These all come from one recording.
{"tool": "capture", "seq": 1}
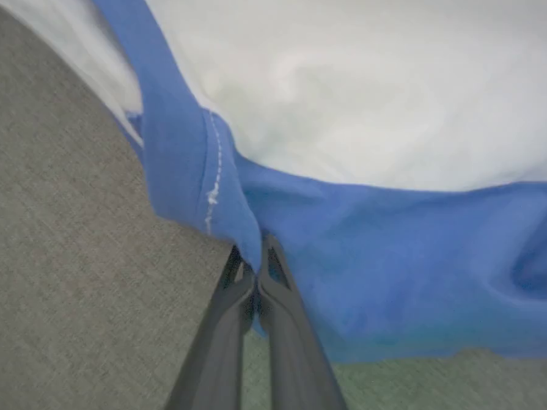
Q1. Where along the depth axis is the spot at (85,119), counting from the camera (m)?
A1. 0.120 m.

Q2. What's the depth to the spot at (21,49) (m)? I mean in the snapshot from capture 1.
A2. 0.119 m.

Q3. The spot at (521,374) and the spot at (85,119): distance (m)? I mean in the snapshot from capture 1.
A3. 0.206 m.

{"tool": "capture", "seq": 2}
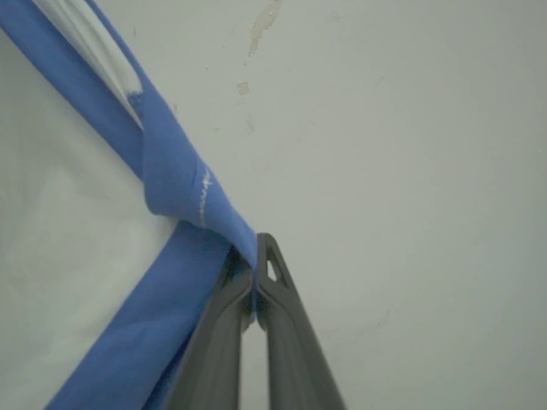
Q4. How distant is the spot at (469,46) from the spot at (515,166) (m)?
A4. 0.126 m.

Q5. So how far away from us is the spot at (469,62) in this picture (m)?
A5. 0.302 m.

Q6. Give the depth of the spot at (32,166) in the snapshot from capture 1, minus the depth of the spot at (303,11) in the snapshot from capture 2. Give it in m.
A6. -0.180 m.

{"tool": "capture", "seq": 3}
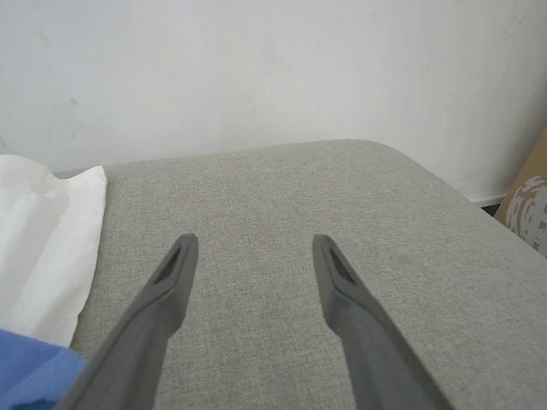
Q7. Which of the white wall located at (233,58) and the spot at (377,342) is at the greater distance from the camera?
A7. The white wall located at (233,58).

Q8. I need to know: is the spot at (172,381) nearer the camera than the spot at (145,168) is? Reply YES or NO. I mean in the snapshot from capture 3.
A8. YES.

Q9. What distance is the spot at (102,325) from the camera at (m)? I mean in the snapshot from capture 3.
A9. 0.169 m.

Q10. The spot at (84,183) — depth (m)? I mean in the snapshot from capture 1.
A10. 0.118 m.

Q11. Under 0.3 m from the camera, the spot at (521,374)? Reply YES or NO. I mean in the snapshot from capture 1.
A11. YES.

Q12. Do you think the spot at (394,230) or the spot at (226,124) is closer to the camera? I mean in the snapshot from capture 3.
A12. The spot at (394,230).

